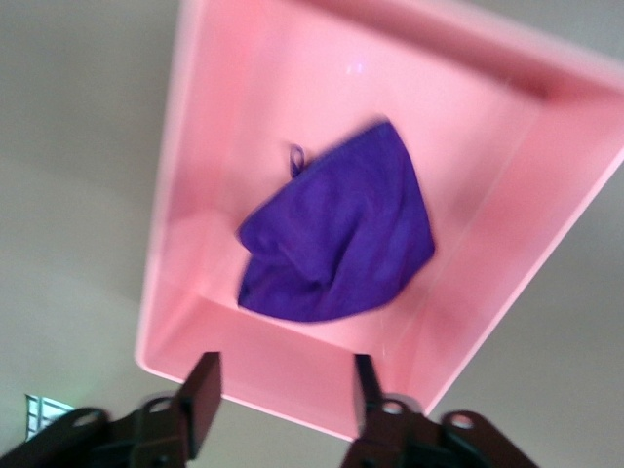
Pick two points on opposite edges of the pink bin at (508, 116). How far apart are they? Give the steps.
Real size ≈ 25.4 cm
Edges: (157, 187), (559, 241)
Apparent size = √((559 − 157)² + (241 − 187)²) = 406 px
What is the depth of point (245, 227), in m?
0.354
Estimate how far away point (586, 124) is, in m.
0.231
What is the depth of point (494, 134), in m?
0.295
